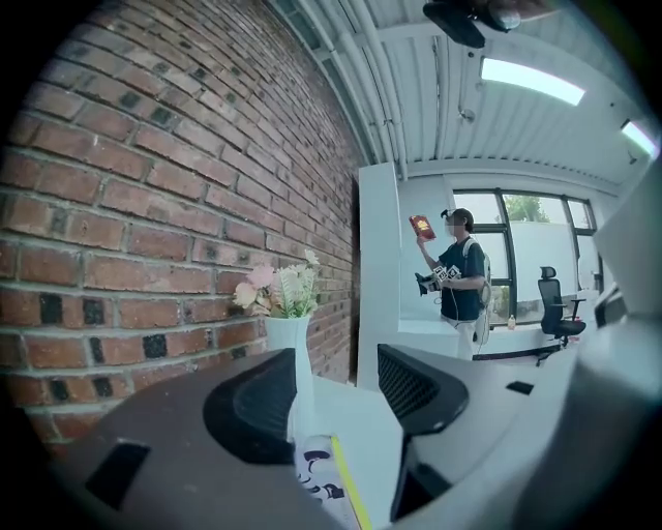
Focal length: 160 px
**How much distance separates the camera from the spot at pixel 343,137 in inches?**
38.9

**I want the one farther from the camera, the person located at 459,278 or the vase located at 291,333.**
person

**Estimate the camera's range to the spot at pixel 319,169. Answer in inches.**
26.1

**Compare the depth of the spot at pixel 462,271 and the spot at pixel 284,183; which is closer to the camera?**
spot at pixel 284,183

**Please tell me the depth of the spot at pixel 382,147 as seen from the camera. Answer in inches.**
56.9

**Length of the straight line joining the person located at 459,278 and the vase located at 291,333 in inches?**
47.4

